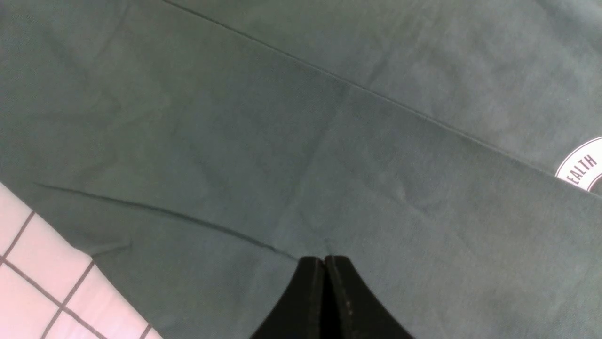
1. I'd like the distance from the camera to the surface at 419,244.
22.1 cm
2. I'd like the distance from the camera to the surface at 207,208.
23.7 cm
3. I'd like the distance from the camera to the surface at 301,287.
9.6 cm
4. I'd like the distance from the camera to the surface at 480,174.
22.4 cm
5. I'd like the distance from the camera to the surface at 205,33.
25.8 cm
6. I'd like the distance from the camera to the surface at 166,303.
23.0 cm
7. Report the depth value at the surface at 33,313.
23.8 cm
